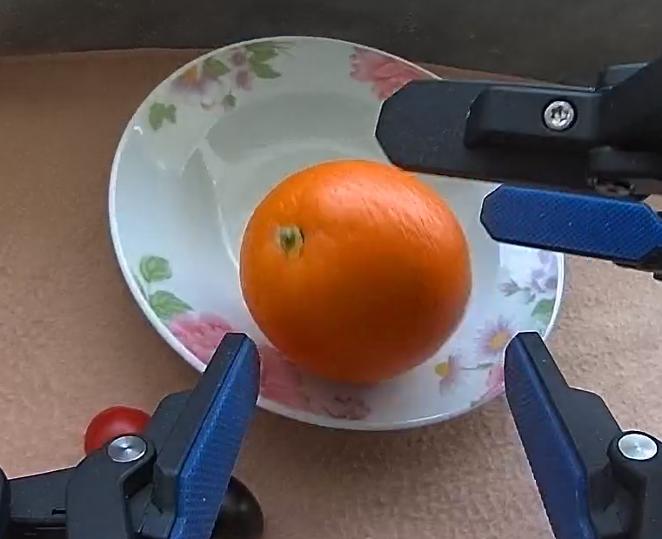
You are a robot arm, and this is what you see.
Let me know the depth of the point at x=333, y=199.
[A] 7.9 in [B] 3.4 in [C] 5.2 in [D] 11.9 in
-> C
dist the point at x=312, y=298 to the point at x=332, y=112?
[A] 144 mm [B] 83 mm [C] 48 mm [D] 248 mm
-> A
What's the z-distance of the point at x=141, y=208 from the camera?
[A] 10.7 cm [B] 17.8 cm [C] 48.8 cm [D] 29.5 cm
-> B
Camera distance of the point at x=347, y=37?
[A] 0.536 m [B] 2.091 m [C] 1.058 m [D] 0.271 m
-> D
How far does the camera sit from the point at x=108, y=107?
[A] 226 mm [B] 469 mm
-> A
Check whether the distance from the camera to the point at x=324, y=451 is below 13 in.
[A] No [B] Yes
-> B
